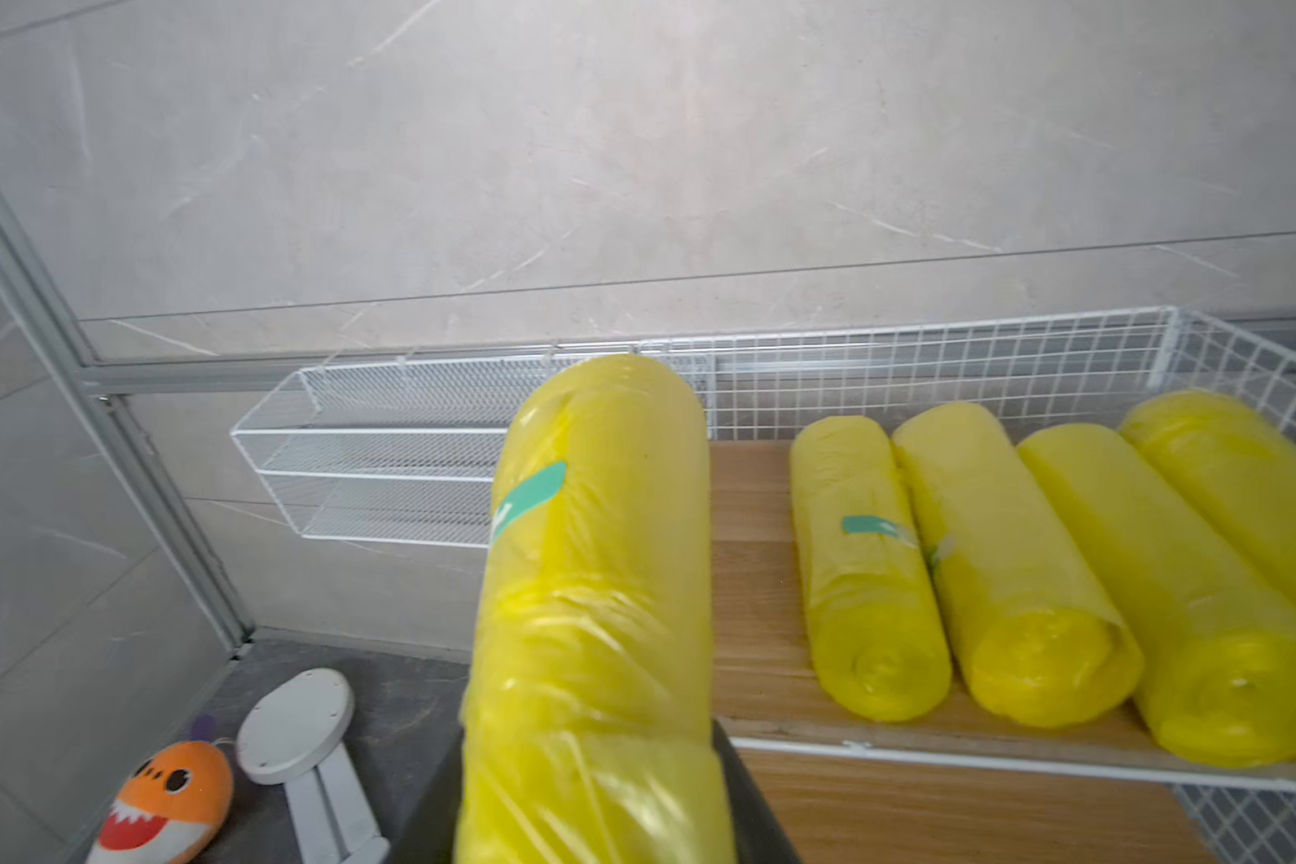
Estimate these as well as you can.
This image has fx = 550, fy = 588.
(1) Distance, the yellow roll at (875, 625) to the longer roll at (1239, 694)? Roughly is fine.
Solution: 10 centimeters
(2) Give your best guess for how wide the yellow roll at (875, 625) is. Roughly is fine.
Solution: 4 centimeters
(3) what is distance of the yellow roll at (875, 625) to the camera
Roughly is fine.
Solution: 19 centimeters
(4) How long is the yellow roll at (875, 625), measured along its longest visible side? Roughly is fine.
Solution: 14 centimeters
